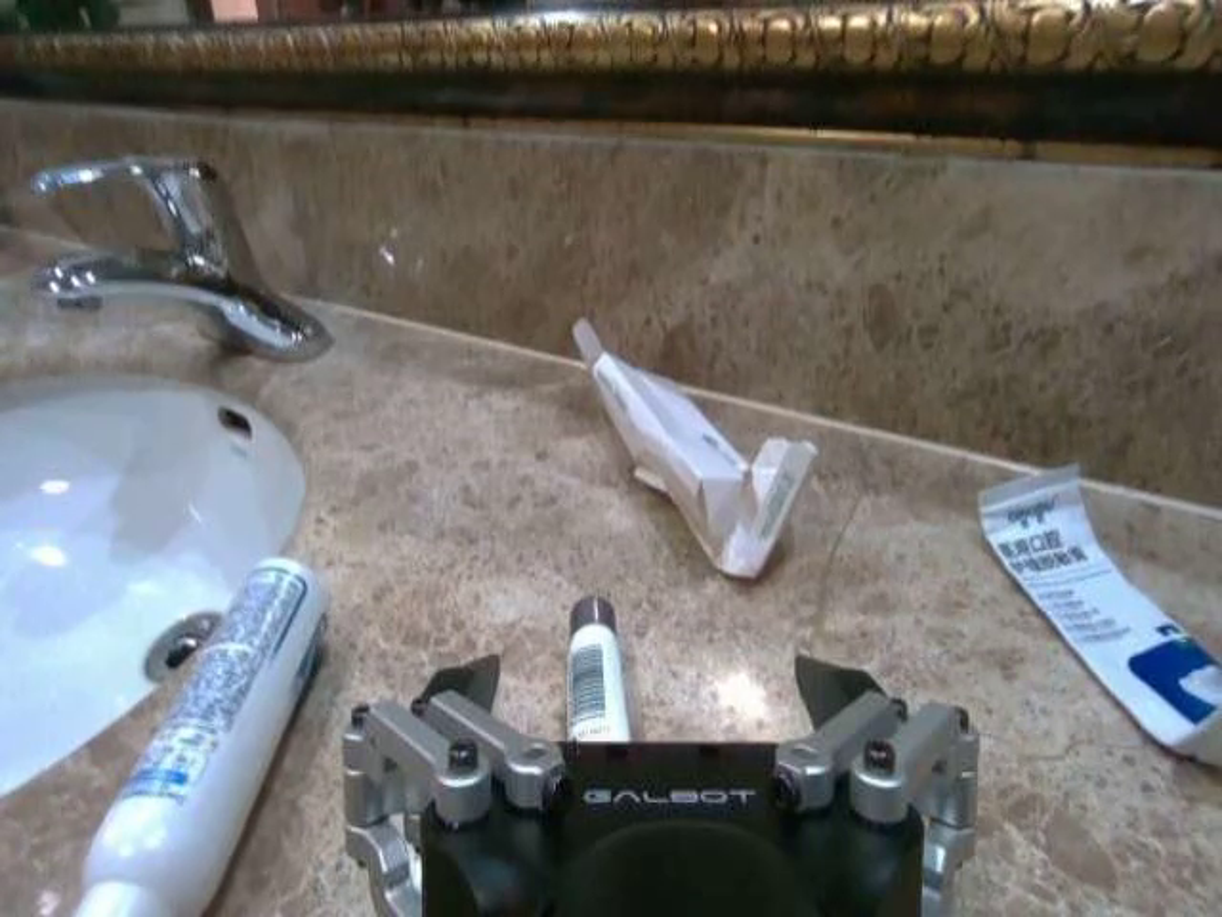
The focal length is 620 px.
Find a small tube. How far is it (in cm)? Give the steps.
Location: (594, 673)
Edges: (567, 671), (621, 668)
Apparent size = √((621 - 567)² + (671 - 668)²) = 54 px
Actual size ≈ 2.1 cm
Distance = focal length · actual size / apparent size = 620 · 2.1 / 54 = 24.1 cm
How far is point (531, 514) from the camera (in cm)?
35.1
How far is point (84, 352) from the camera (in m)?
0.556
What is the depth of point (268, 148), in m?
0.545
